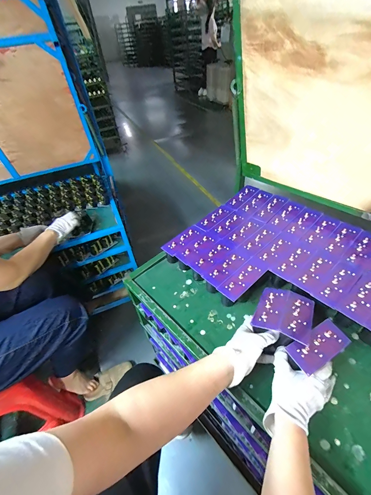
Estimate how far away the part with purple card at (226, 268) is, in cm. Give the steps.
Endpoints: (207, 283), (243, 252)
True span ~ 12.5 cm
Span in the image = sqrt((243 - 207)**2 + (283 - 252)**2) = 48 px
Focal length ~ 240 px
Distance = focal length * true span / span in the image = 240 * 12.5 / 48 = 62.5 cm
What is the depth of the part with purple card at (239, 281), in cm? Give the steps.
Endpoints: (222, 300), (264, 263)
True span ~ 14.2 cm
Span in the image = sqrt((264 - 222)**2 + (300 - 263)**2) = 56 px
Distance = focal length * true span / span in the image = 240 * 14.2 / 56 = 60.9 cm
